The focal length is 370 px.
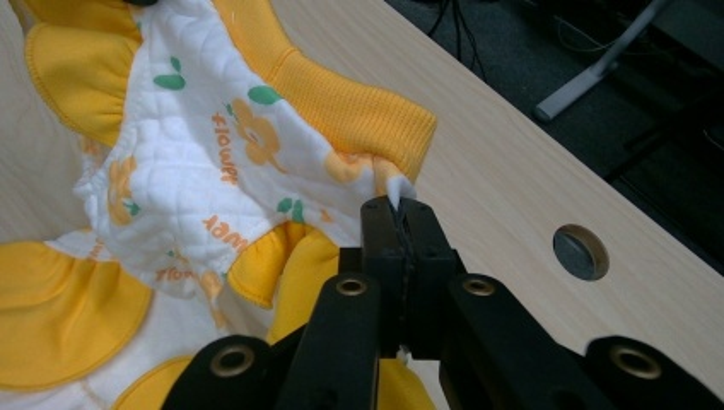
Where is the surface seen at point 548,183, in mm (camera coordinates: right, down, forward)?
(171, -19, 337)

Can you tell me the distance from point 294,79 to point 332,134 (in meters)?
0.021

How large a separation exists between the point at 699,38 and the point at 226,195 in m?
1.727

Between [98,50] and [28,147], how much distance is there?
0.199m

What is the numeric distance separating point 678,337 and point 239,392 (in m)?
0.363

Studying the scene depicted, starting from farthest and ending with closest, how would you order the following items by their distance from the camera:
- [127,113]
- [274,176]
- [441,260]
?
[127,113], [274,176], [441,260]

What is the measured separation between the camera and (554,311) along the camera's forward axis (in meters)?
0.279

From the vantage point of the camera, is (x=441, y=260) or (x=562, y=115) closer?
(x=441, y=260)

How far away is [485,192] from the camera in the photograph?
32.0 cm

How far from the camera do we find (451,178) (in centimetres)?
32.1

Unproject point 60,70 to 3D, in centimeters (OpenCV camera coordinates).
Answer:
(-11.3, -5.0, 13.9)

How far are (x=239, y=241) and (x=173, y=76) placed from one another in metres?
0.065

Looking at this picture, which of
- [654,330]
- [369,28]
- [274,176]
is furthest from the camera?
[369,28]

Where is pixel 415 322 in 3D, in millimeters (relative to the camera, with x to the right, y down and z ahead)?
(11, 24, 76)

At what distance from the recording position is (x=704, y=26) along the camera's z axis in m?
1.215

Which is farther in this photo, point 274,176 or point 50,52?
point 50,52

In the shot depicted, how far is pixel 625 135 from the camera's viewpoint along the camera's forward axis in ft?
4.434

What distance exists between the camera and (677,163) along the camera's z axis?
1.298 metres

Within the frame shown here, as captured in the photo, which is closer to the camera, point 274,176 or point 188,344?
point 274,176

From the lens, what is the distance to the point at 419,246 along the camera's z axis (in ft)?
0.253

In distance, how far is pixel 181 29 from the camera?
12.4cm

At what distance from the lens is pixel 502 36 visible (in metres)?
1.521

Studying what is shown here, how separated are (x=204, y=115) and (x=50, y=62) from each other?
0.069 meters
